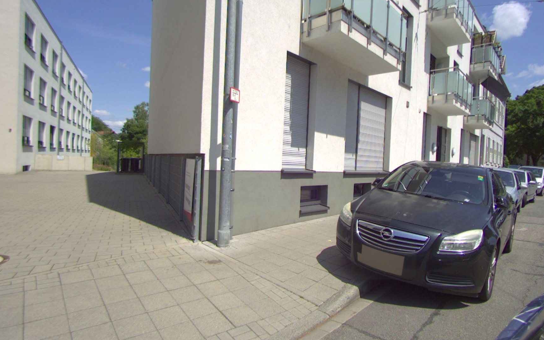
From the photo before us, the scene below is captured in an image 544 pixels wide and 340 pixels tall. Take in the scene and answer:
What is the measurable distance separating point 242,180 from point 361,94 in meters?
5.21

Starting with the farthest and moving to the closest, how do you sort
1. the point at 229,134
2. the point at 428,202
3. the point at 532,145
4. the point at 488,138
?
the point at 532,145, the point at 488,138, the point at 229,134, the point at 428,202

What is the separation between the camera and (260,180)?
5.92 m

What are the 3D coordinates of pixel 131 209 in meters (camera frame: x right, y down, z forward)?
(-3.45, 0.93, 7.69)

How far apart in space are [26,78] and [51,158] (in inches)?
210

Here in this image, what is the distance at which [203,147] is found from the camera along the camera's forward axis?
4952mm

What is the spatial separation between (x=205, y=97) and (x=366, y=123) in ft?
19.2

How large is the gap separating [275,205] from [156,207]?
11.7ft

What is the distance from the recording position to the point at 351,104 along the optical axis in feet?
28.3

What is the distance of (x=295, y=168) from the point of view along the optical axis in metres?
6.88

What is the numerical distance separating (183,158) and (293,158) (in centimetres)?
234

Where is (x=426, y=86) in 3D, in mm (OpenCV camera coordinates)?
(6219, -3207, 12529)

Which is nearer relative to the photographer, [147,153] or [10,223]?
[10,223]

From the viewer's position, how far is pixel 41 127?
78.4 feet

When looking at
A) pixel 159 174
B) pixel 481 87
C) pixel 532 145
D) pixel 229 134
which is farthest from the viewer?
pixel 532 145

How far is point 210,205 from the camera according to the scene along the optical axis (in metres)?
5.08

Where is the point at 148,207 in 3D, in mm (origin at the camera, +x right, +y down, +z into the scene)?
(-3165, 923, 8014)

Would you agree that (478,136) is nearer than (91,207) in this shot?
No

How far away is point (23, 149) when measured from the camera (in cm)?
1923

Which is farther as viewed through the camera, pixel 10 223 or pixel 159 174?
pixel 159 174

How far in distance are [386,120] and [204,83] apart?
7209 millimetres

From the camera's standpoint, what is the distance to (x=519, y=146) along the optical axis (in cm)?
4608

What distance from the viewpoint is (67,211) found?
7.16m
